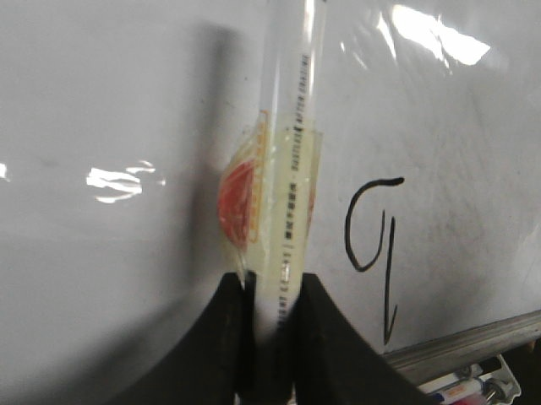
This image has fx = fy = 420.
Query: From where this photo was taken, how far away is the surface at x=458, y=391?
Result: Roughly 17.7 inches from the viewpoint.
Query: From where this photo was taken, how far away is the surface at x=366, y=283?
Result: Roughly 7.4 inches from the viewpoint.
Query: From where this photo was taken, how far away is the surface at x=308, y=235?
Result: Roughly 6.4 inches from the viewpoint.
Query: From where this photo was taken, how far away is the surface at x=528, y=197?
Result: Roughly 10.9 inches from the viewpoint.
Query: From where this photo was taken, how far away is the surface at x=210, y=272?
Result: Roughly 5.5 inches from the viewpoint.
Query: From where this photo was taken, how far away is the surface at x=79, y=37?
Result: Roughly 4.2 inches from the viewpoint.
